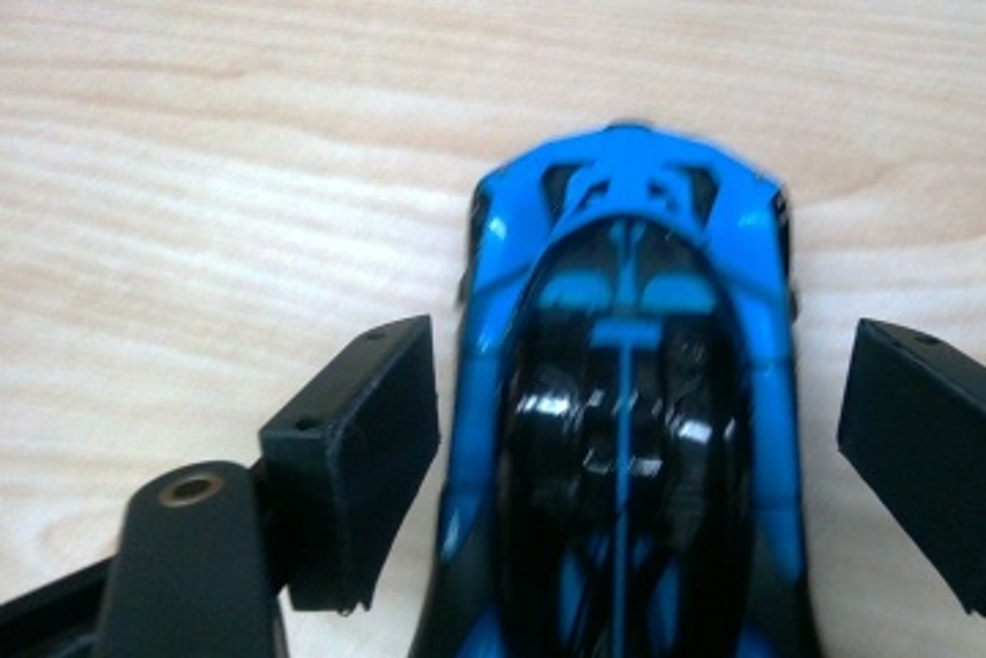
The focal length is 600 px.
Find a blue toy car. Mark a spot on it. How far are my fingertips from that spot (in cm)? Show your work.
Where the fingertips would meet: pixel (626, 363), depth ≈ 11.2 cm
Blue toy car: pixel (623, 544), depth ≈ 7.3 cm
Ahead = object depth - fingertip depth = 7.3 - 11.2 = -3.9 cm
Right of the fingertips ≈ -0.3 cm
Down from the fingertips ≈ 2.0 cm
Distance = √(ahead² + right² + down²) = √((-3.9)² + (-0.3)² + 2.0²) = 4.4 cm
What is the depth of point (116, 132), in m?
0.170
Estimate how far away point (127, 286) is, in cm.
15.0
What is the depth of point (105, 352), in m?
0.144
